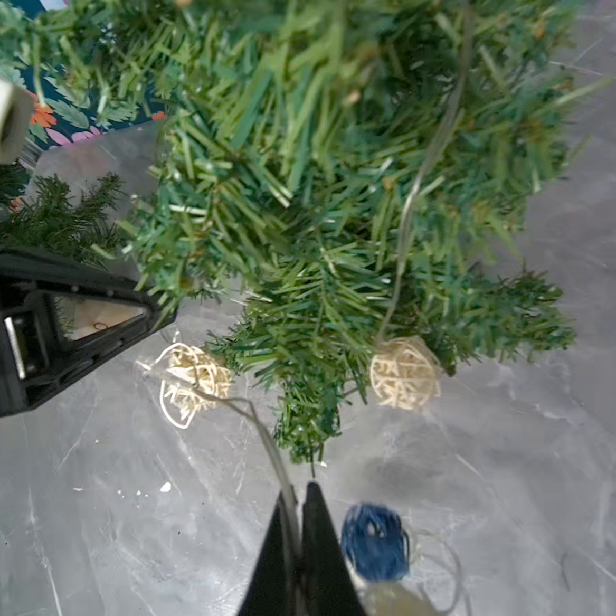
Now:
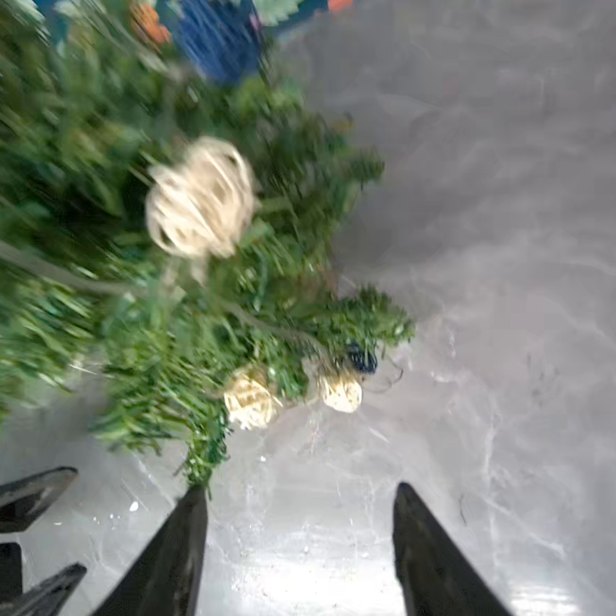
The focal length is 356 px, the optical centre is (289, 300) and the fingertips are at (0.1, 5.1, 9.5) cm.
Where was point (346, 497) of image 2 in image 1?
[418, 526]
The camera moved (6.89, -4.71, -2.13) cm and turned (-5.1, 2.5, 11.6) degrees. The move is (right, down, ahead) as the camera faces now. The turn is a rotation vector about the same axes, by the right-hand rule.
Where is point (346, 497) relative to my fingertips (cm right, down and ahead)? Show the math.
Match in image 1: (418, 526)
Lens distortion: small
With the camera's turn undone = (418, 526) rotated by (5.1, -2.5, -11.6) degrees = (432, 454)
Disparity in x = 432 − 346 = 86 px
Pixels from centre = 432 − 289 = 143 px
Depth = (focal length × move right − pixels from centre × move ahead) / disparity = (356 × 6.89 − 143 × (-2.13)) / 86 = (2452.84 − (-304.59)) / 86 = 2757.43 / 86 = 32.1 cm
Right of the camera ≈ 5.1 cm
Down from the camera ≈ 16.7 cm
Offset = (right, down, depth) − fingertips = (5.1, 16.7, 32.1) − (0.1, 5.1, 9.5) = (5.0, 11.6, 22.6) cm
Between the fingers? no
